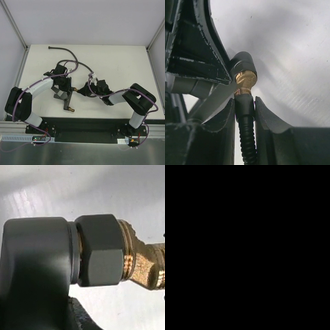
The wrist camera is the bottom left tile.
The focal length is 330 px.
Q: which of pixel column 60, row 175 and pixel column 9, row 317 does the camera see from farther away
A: Pixel column 60, row 175
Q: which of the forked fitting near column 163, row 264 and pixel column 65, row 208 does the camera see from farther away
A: Pixel column 65, row 208
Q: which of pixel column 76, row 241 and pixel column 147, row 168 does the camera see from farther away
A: Pixel column 147, row 168
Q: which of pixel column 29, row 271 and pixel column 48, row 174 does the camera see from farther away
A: Pixel column 48, row 174
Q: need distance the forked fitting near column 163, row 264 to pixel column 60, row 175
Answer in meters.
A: 0.078 m
